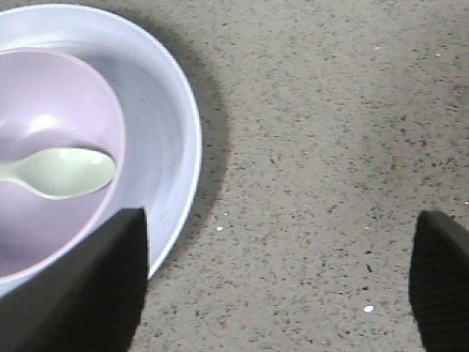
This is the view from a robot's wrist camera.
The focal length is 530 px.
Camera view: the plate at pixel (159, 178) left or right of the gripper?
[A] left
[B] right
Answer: A
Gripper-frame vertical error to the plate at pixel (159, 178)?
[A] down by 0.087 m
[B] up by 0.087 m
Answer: A
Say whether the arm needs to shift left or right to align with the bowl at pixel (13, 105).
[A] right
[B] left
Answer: B
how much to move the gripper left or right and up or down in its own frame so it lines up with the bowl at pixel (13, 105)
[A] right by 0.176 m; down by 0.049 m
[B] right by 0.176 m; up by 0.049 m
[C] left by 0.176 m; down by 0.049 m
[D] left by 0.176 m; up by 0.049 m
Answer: C
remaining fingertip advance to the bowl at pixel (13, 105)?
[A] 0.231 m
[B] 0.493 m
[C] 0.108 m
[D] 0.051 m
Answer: A
